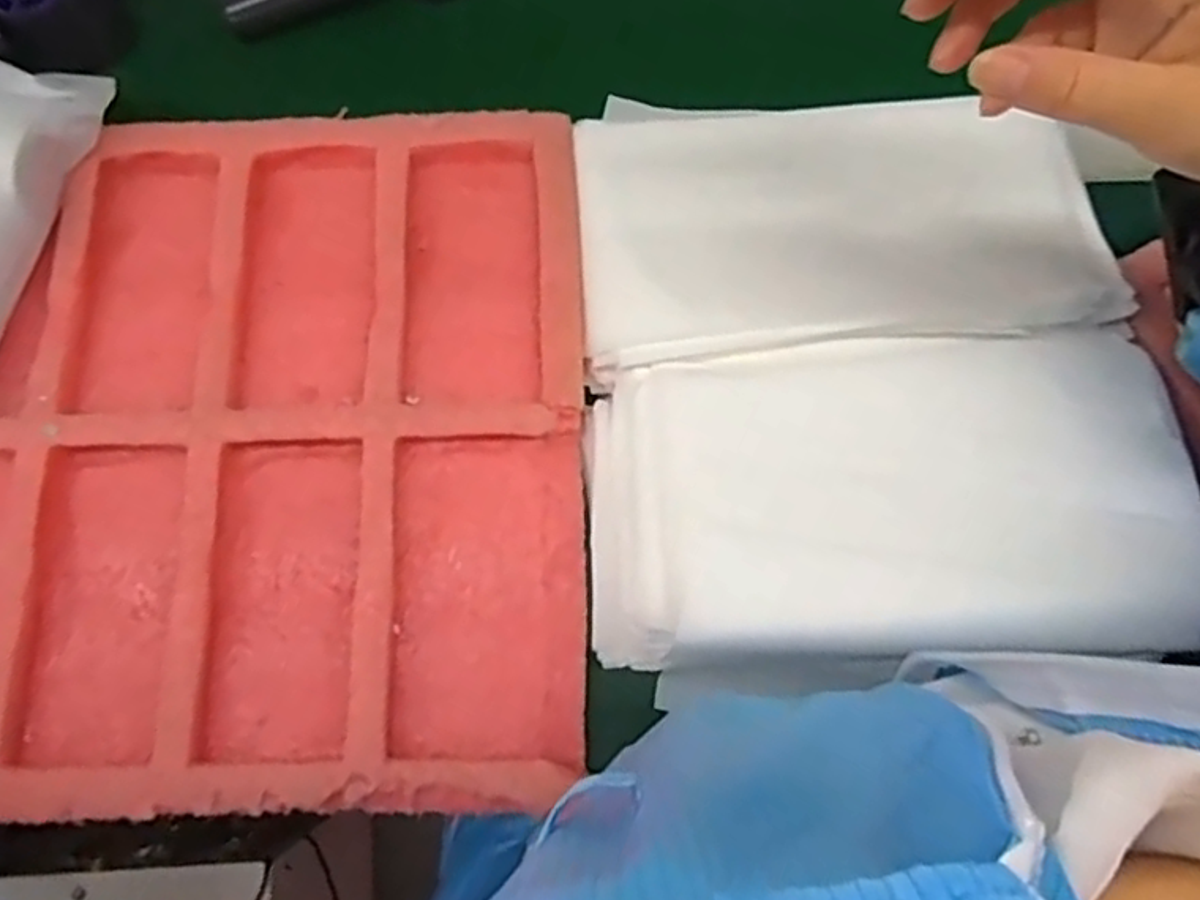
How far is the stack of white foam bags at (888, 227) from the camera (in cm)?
43.7
